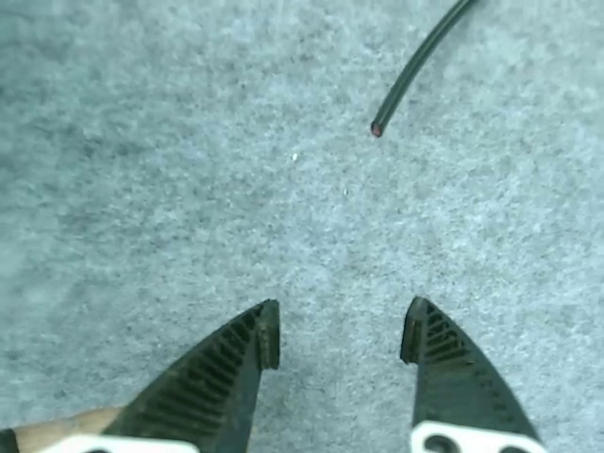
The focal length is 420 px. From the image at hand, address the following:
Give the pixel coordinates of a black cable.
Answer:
(419,62)

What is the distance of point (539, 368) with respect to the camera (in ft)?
0.533

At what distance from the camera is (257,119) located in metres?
0.124

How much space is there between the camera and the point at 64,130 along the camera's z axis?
11.6 cm

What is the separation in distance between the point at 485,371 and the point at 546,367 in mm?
95

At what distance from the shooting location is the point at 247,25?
11.8 centimetres

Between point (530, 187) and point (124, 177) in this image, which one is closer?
point (124, 177)

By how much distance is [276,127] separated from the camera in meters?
0.126

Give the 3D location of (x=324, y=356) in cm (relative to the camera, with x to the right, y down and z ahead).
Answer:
(0.4, 4.4, 14.7)

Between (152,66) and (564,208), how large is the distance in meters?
0.139

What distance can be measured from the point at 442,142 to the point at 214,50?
0.073 metres

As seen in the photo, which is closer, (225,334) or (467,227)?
(225,334)

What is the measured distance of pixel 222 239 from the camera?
13.2cm

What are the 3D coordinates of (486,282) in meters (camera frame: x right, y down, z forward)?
(0.061, 0.019, 0.150)

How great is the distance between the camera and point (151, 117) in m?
0.119

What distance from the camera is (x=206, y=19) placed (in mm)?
116

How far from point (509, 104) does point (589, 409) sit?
0.421 ft
